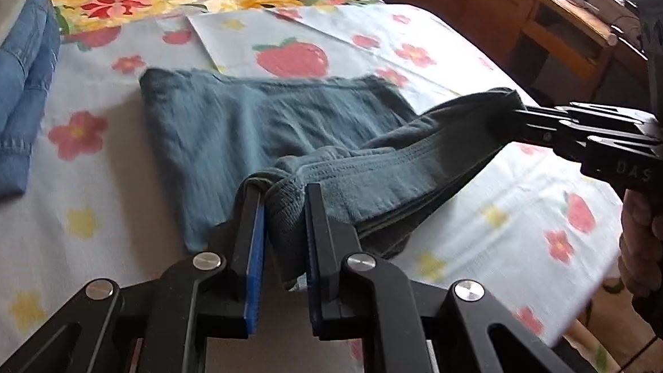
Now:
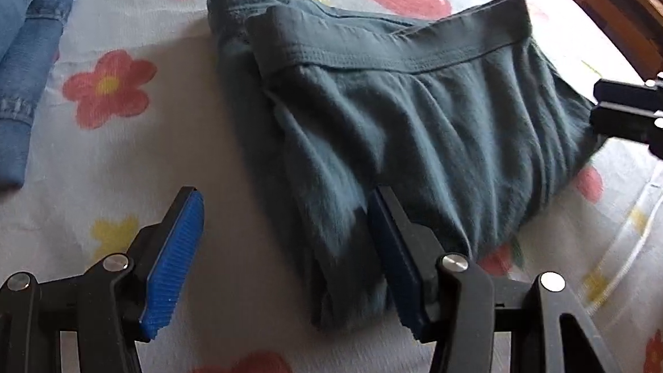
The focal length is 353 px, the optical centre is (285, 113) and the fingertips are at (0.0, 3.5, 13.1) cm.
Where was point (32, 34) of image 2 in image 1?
[28, 99]
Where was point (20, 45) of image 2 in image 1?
[21, 106]
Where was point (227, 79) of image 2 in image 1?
[152, 131]
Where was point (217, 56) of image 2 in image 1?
[146, 116]
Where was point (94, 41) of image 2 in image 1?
[67, 103]
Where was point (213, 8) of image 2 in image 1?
[142, 83]
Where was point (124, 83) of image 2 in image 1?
[87, 132]
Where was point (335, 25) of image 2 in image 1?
[224, 91]
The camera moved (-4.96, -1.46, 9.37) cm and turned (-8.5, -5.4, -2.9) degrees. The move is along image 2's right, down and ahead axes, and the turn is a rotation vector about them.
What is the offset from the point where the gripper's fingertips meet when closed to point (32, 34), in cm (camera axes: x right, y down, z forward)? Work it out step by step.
Match in image 1: (28, 99)
Lens distortion: too large to triangulate
Depth by eye ~ 14.8 cm
Right of the camera ~ -13.4 cm
Down from the camera ~ -4.2 cm
Offset = (right, down, depth) - fingertips = (-13.4, -4.2, 14.8) - (0.0, 3.5, 13.1) = (-13.4, -7.7, 1.7) cm
Between the fingers? no
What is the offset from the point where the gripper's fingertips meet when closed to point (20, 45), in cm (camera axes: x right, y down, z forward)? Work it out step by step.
Match in image 1: (21, 106)
Lens distortion: too large to triangulate
Depth by eye ~ 13.9 cm
Right of the camera ~ -13.4 cm
Down from the camera ~ -3.5 cm
Offset = (right, down, depth) - fingertips = (-13.4, -3.5, 13.9) - (0.0, 3.5, 13.1) = (-13.4, -7.0, 0.8) cm
Between the fingers? no
